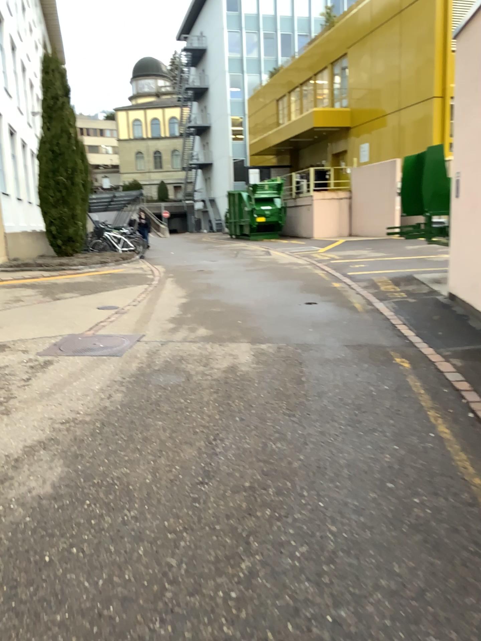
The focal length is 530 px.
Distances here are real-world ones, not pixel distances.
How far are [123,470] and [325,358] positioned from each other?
2.42 meters

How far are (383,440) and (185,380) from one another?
1.68 metres

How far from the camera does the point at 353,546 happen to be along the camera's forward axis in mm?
2199

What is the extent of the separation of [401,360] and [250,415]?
68.7 inches

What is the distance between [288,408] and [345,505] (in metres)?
1.21

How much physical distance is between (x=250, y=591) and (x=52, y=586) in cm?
74

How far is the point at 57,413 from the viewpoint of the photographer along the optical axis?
3592 mm

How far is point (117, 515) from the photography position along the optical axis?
94.8 inches

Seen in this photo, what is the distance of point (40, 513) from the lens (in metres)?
2.44

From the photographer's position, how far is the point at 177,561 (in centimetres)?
210

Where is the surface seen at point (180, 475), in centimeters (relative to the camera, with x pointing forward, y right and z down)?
(275, -31, 85)

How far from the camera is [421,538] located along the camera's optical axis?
2.25 meters

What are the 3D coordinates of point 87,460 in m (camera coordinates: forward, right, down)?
(2.93, -0.84, 0.82)

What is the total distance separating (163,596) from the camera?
1920 mm

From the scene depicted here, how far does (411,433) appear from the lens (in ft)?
10.6

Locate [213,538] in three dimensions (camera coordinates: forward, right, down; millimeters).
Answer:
(2248, -113, 959)

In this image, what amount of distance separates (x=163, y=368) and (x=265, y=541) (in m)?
2.45

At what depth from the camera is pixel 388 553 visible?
2.15 metres
